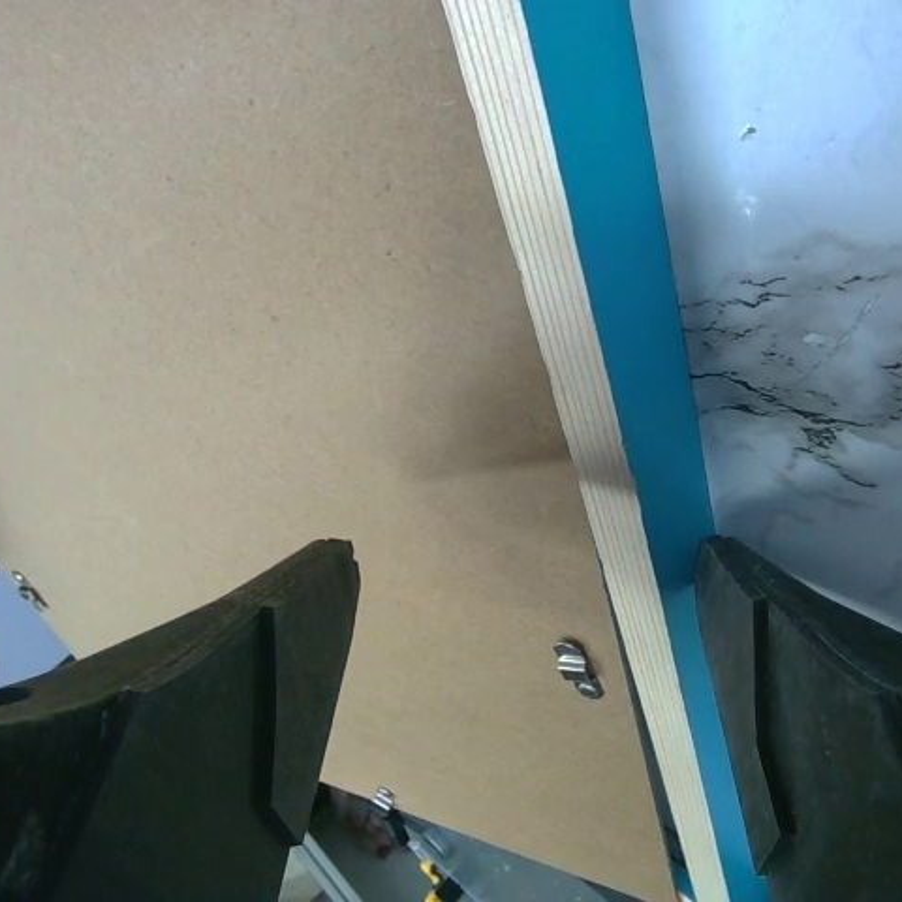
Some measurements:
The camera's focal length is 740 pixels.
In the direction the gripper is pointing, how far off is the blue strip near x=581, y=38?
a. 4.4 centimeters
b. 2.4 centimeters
b.
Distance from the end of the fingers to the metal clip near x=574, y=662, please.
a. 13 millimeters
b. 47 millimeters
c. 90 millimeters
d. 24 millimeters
b.
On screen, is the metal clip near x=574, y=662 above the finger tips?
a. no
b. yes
a.
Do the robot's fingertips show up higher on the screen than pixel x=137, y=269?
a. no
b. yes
a.
